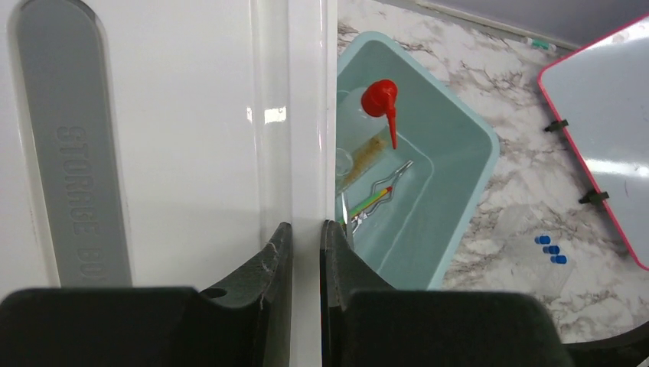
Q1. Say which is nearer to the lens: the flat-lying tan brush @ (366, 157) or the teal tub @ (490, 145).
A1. the teal tub

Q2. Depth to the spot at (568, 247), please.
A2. about 23.2 inches

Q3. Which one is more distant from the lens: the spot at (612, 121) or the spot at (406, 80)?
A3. the spot at (612, 121)

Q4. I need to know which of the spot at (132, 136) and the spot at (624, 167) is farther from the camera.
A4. the spot at (624, 167)

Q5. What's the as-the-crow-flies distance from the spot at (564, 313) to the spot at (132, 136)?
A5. about 26.8 inches

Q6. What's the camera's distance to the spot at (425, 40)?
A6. about 23.0 inches

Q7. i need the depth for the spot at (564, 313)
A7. about 21.9 inches

